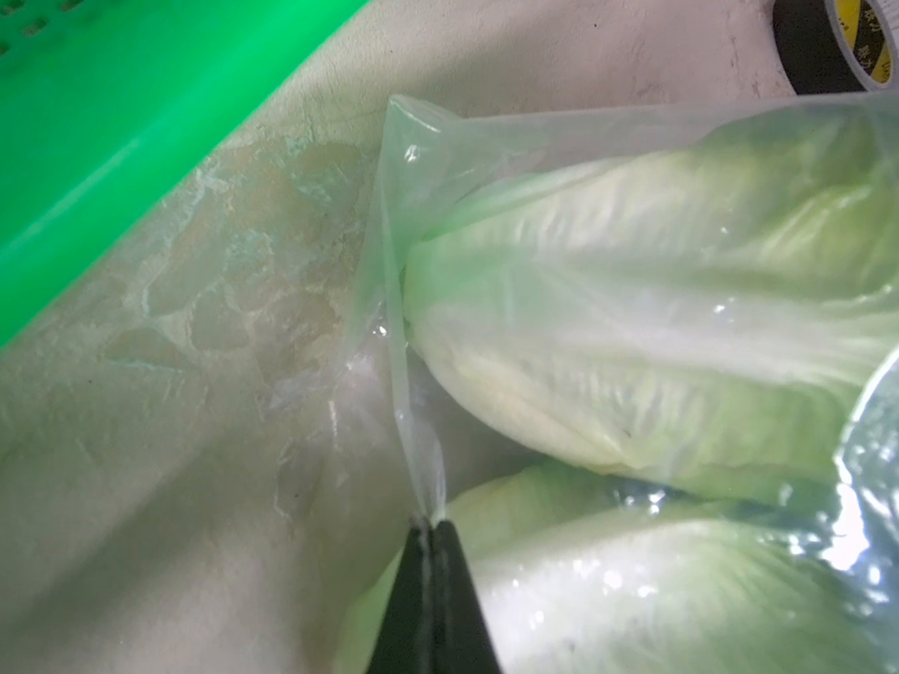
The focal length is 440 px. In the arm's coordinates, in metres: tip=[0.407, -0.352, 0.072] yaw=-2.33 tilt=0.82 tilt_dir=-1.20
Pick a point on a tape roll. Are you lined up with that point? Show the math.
Tape roll: pixel (835, 46)
Going straight down, the gripper lands at: (372, 501)
Gap right in the picture ≈ 0.300 m
Gap up in the picture ≈ 0.243 m
Picture right, in the arm's axes = (cos(yaw), sin(yaw)) = (cos(-2.33), sin(-2.33)) = (-0.688, -0.725)
Picture up, in the arm's axes = (-sin(yaw), cos(yaw)) = (0.725, -0.688)
Move = gap right × picture right + gap up × picture up = 0.300 × (-0.688, -0.725) + 0.243 × (0.725, -0.688) = (-0.030, -0.385) m
Target = tip + move = (0.407, -0.352) + (-0.030, -0.385) = (0.377, -0.737) m
Distance to move = √((-0.030)² + (-0.385)²) = 0.386 m
Lined up (within 0.02 m)? 0.386 ≥ 0.02, so no
